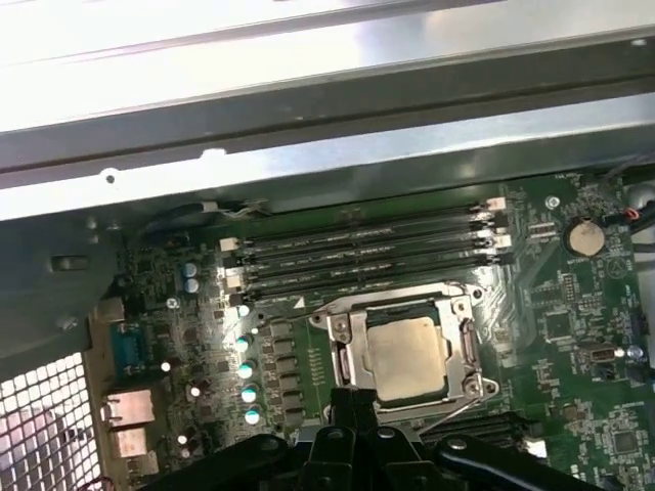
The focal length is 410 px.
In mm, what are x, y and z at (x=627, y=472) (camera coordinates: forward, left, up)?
(236, -178, -131)

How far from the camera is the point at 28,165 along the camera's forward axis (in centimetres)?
8.7

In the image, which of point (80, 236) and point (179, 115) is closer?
point (179, 115)

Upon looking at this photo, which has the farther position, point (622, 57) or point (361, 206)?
point (361, 206)

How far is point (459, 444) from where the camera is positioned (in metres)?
0.10

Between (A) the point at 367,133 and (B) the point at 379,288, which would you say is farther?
(B) the point at 379,288

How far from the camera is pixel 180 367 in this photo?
0.23 meters

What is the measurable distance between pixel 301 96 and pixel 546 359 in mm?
224

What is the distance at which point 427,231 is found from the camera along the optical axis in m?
0.23

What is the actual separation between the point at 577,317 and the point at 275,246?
0.18 metres

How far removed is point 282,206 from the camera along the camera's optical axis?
23.5cm

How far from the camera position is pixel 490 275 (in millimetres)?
236

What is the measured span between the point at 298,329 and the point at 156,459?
104mm

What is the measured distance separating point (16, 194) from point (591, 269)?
26.9 centimetres

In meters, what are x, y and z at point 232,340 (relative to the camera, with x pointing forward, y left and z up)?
(0.235, 0.053, -0.052)

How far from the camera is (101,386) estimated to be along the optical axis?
20.8 cm

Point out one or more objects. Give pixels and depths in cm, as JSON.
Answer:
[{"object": "shiny cpu cover", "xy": [353, 349], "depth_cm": 22.7}]

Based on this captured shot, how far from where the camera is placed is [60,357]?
0.602ft
